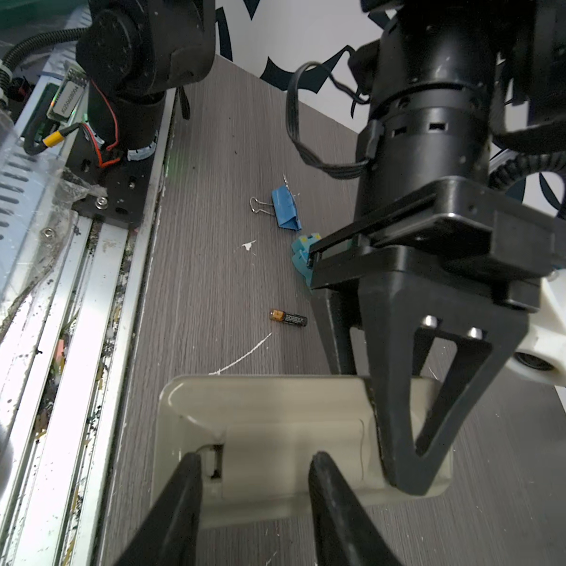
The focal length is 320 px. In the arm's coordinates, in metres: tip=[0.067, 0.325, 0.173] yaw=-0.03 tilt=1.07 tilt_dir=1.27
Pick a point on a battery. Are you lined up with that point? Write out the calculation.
Battery: at (288, 319)
Where the gripper would land if lowered vertically: (233, 471)
Gap right in the image ~ 0.117 m
Gap up in the image ~ 0.139 m
Image right, in the arm's axes = (cos(yaw), sin(yaw)) = (cos(-0.03), sin(-0.03)) = (1.000, -0.030)
Image up, in the arm's axes = (-sin(yaw), cos(yaw)) = (0.030, 1.000)
Move = gap right * image right + gap up * image up = 0.117 * (1.000, -0.030) + 0.139 * (0.030, 1.000) = (0.121, 0.135) m
Goal = tip + move = (0.067, 0.325) + (0.121, 0.135) = (0.188, 0.460) m
Length of the move = sqrt(0.121**2 + 0.135**2) = 0.181 m
Lined up (within 0.02 m)? 0.181 >= 0.02, so no
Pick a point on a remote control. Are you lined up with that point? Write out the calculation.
Remote control: at (267, 412)
Where the gripper would land if lowered vertically: (233, 471)
Gap right in the image ~ 0.009 m
Gap up in the image ~ 0.017 m
Image right, in the arm's axes = (cos(yaw), sin(yaw)) = (cos(-0.03), sin(-0.03)) = (1.000, -0.030)
Image up, in the arm's axes = (-sin(yaw), cos(yaw)) = (0.030, 1.000)
Move = gap right * image right + gap up * image up = 0.009 * (1.000, -0.030) + 0.017 * (0.030, 1.000) = (0.010, 0.017) m
Goal = tip + move = (0.067, 0.325) + (0.010, 0.017) = (0.077, 0.342) m
Length of the move = sqrt(0.010**2 + 0.017**2) = 0.01972 m
Lined up (within 0.02 m)? 0.01972 < 0.02, so yes
